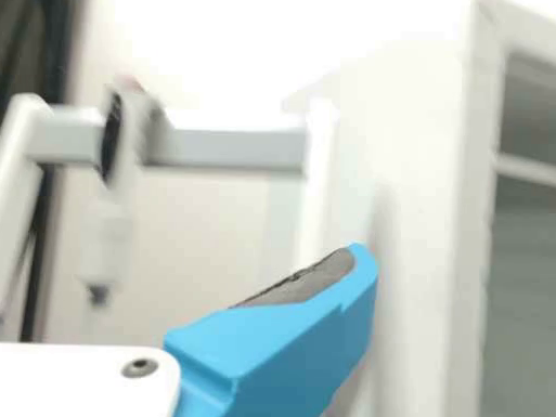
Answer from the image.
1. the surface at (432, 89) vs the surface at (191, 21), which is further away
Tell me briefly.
The farther one is the surface at (191, 21).
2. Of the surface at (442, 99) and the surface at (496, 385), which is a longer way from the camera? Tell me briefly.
It would be the surface at (496, 385).
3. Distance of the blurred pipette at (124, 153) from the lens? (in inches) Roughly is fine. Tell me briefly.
About 15 inches.
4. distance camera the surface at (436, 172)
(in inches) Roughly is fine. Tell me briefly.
Roughly 14 inches.
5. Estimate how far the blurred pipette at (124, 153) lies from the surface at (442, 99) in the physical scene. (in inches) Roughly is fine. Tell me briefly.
roughly 10 inches
